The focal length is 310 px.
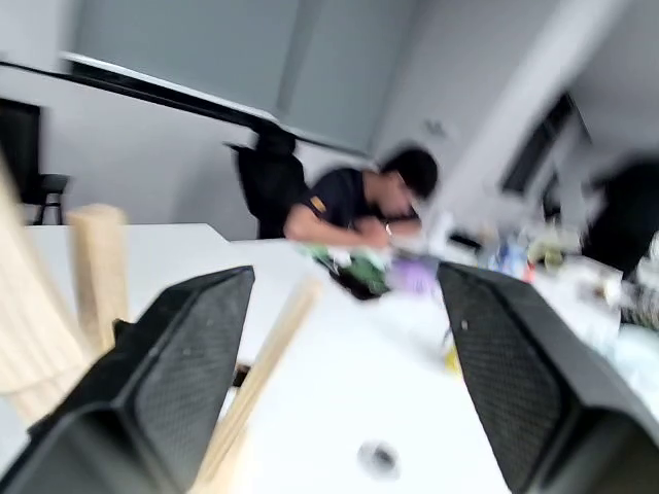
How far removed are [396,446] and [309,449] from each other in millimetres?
120

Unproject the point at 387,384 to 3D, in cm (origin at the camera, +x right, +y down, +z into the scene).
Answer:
(8.7, 20.4, 52.1)

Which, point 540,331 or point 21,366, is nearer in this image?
point 540,331

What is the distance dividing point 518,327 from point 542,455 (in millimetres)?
23

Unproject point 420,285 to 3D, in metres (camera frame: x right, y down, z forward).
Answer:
(0.237, 0.065, 0.869)

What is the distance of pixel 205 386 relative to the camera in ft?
0.239

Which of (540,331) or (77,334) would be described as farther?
(77,334)

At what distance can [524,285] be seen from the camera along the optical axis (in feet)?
0.241

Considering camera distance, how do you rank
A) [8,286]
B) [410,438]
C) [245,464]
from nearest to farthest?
1. [8,286]
2. [245,464]
3. [410,438]

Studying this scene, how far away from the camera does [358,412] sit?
1.482 feet

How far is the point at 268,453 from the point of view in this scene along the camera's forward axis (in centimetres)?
36.2

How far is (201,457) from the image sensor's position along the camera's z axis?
0.237 feet

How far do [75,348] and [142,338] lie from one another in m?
0.128

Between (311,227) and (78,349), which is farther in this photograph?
(311,227)

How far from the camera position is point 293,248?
964 millimetres

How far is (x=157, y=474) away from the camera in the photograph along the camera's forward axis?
5.9 cm

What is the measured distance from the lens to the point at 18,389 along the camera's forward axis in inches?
5.39

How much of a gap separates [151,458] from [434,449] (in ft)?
1.512

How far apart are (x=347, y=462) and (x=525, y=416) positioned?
380 millimetres

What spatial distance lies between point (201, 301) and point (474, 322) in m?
0.066

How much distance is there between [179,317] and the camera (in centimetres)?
6.4

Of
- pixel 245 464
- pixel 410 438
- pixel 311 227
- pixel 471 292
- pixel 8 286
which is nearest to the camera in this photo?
pixel 471 292

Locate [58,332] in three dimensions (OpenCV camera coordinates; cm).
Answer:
(-12.9, 3.3, 14.5)
